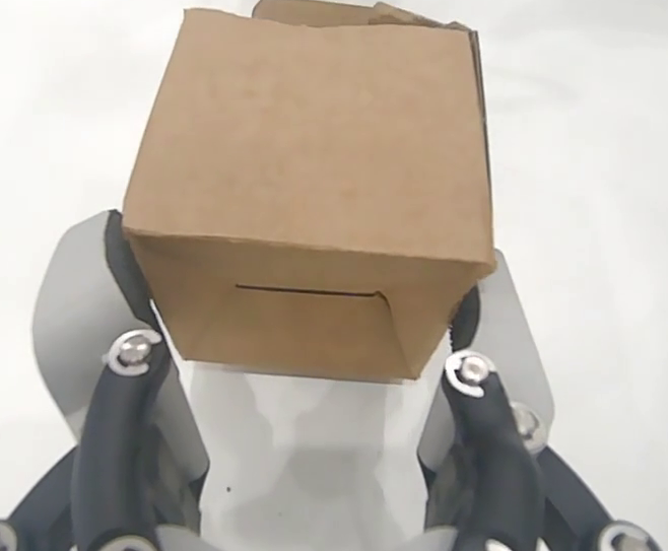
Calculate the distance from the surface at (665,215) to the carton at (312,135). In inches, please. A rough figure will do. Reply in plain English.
The vector from the surface at (665,215) to the carton at (312,135) has a length of 7 in.
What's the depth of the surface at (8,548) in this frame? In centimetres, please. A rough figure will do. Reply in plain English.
From the viewpoint of this photo, the surface at (8,548) is 7 cm away.
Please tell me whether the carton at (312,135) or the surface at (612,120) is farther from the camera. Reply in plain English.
Of the carton at (312,135) and the surface at (612,120), the one farther from the camera is the surface at (612,120).
